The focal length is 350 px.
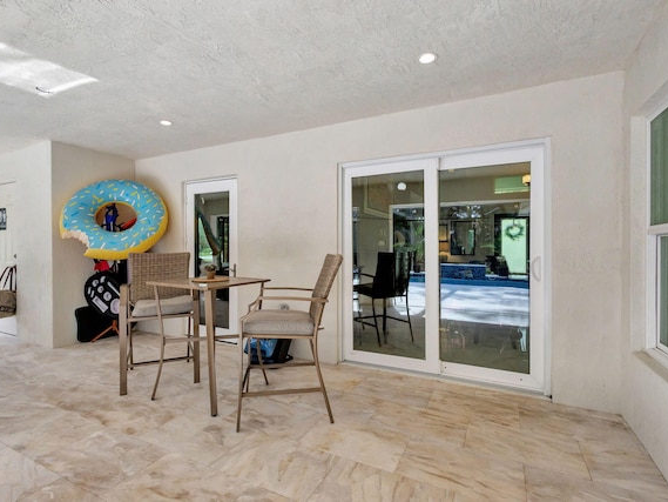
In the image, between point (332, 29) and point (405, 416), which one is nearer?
point (332, 29)

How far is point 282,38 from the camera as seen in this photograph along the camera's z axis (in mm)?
2075

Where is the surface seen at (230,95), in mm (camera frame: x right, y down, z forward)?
(-850, -1271, 2864)

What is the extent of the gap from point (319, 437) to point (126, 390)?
1703 mm

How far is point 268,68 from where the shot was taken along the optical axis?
2.44 m

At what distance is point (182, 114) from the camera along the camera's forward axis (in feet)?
10.6

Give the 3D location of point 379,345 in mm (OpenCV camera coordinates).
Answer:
(452, 934, 3509)

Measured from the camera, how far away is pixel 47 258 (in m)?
4.09

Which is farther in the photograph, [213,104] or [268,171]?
[268,171]

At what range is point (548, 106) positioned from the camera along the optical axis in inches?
107

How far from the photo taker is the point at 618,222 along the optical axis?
8.31ft

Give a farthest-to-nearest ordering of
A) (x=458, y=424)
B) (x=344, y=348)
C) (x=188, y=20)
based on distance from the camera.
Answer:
(x=344, y=348)
(x=458, y=424)
(x=188, y=20)

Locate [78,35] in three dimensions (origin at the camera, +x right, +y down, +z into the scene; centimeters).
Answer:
(-148, -124, 200)

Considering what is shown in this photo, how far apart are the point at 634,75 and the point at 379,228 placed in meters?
2.08

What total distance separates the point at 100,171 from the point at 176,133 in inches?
60.0

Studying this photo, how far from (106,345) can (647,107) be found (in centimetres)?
550

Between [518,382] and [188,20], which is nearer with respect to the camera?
[188,20]

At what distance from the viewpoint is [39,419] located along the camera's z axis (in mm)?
2366

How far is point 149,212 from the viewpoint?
4.18m

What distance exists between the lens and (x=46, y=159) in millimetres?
4050

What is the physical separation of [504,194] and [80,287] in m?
4.89

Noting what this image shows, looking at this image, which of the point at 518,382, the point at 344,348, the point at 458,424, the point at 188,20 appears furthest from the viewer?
the point at 344,348

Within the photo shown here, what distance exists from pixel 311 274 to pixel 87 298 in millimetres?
2962
